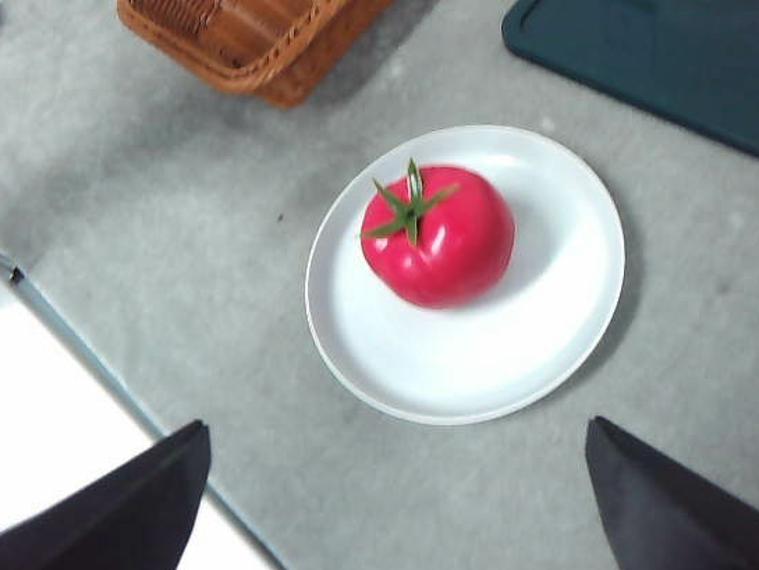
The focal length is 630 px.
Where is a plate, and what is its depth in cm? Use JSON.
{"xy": [527, 333], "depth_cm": 34.5}
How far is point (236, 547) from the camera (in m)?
0.35
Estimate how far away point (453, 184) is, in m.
0.33
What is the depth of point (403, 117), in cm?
43.8
